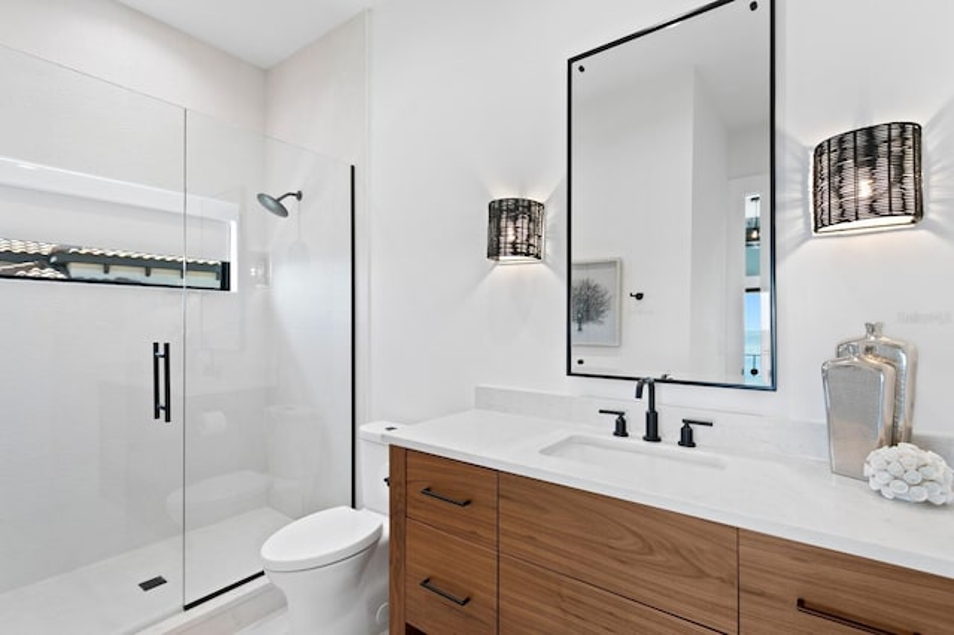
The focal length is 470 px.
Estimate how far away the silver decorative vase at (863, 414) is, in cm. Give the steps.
Endpoints: (852, 355), (863, 480)
True span ≈ 29.0 cm
Span in pixels = √((863 - 852)² + (480 - 355)²) = 125 px
Distance = focal length · true span / span in pixels = 470 · 29.0 / 125 = 109.0 cm
